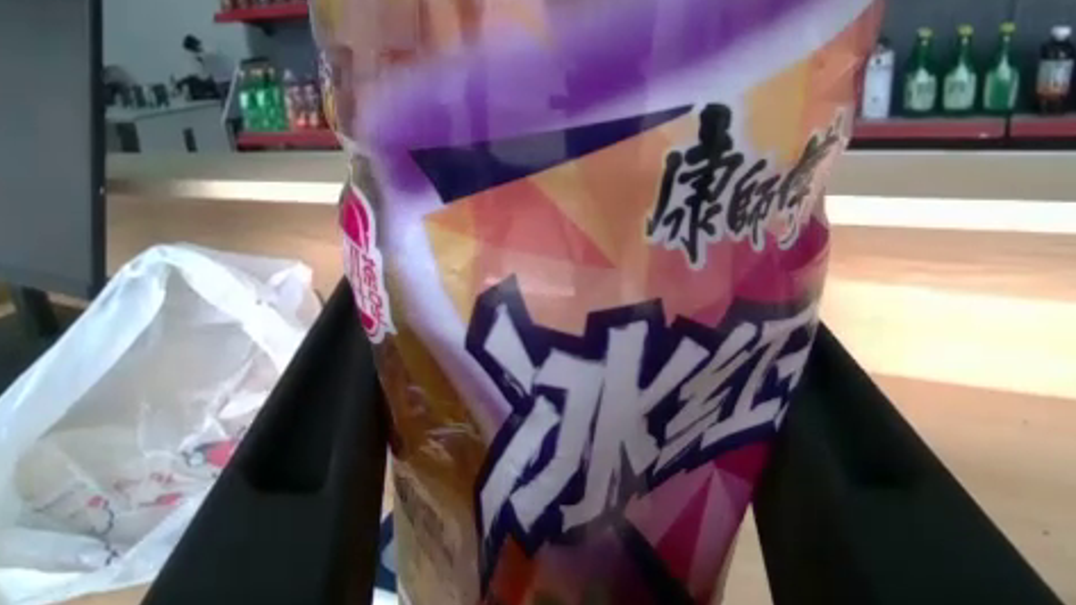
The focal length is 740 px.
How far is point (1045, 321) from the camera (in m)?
0.48
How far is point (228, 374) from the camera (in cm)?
62.3
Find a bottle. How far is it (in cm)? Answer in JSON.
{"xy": [1056, 55], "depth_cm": 155.5}
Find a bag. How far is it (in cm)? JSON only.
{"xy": [35, 515], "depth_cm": 49.0}
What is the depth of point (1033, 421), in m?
0.47
